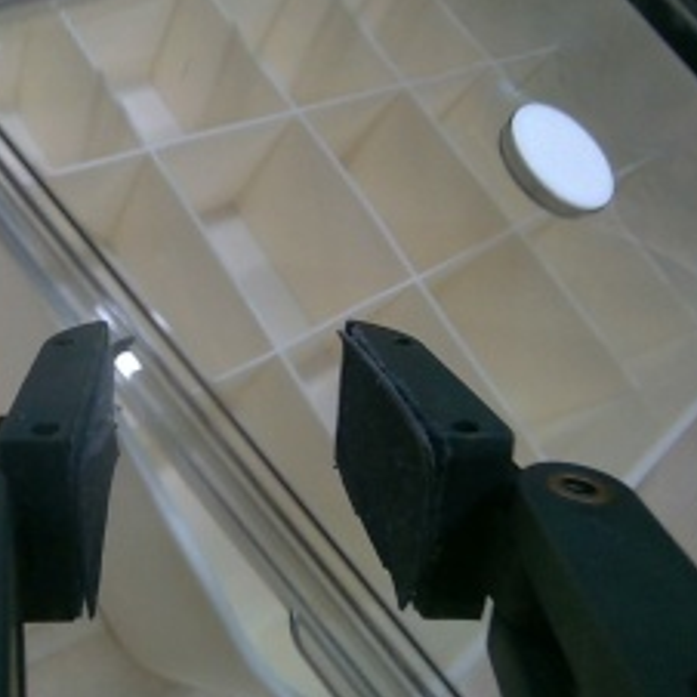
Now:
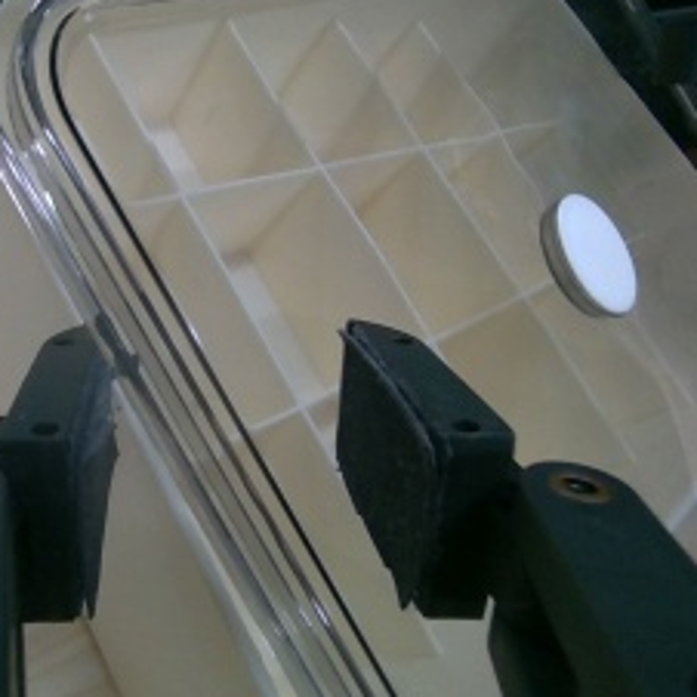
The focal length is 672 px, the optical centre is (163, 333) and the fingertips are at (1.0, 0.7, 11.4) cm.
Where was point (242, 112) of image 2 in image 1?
[216, 62]
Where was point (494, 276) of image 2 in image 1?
[487, 210]
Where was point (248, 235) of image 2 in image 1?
[233, 186]
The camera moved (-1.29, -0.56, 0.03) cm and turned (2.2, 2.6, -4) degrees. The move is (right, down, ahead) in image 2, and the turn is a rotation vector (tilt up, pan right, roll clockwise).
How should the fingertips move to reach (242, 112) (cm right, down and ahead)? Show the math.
In image 1: (216, 62)
Lens distortion: small
Corrected for the turn = (216, 62) rotated by (-2.2, -2.6, 4) degrees = (202, 96)
Parallax in x = 202 − 242 = -40 px
Pixels from centre = 202 − 163 = 39 px
Depth = (focal length × move right − pixels from centre × move ahead) ÷ parallax = (672 × (-1.29) − 39 × 0.03) ÷ (-40) = (-866.88 − 1.17) ÷ (-40) = -868.05 ÷ (-40) = 21.7 cm
Right of the camera = (x − centre x) × depth ÷ focal length = (242 − 163) × 21.7 ÷ 672 = 2.6 cm
Down from the camera = (y − centre y) × depth ÷ focal length = (112 − 333) × 21.7 ÷ 672 = -7.1 cm
Offset = (right, down, depth) − fingertips = (2.6, -7.1, 21.7) − (1.0, 0.7, 11.4) = (1.6, -7.8, 10.3) cm
If I closed now, would that point be between the fingertips? no
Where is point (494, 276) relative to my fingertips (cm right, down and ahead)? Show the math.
In image 1: (487, 210)
Lens distortion: small
Corrected for the turn = (487, 210) rotated by (-2.2, -2.6, 4) degrees = (455, 260)
Parallax in x = 455 − 494 = -39 px
Pixels from centre = 455 − 163 = 292 px
Depth = (focal length × move right − pixels from centre × move ahead) ÷ parallax = (672 × (-1.29) − 292 × 0.03) ÷ (-39) = (-866.88 − 8.76) ÷ (-39) = -875.64 ÷ (-39) = 22.5 cm
Right of the camera = (x − centre x) × depth ÷ focal length = (494 − 163) × 22.5 ÷ 672 = 11.1 cm
Down from the camera = (y − centre y) × depth ÷ focal length = (276 − 333) × 22.5 ÷ 672 = -1.9 cm
Offset = (right, down, depth) − fingertips = (11.1, -1.9, 22.5) − (1.0, 0.7, 11.4) = (10.1, -2.6, 11.1) cm
If I closed now, would that point be between the fingertips? no
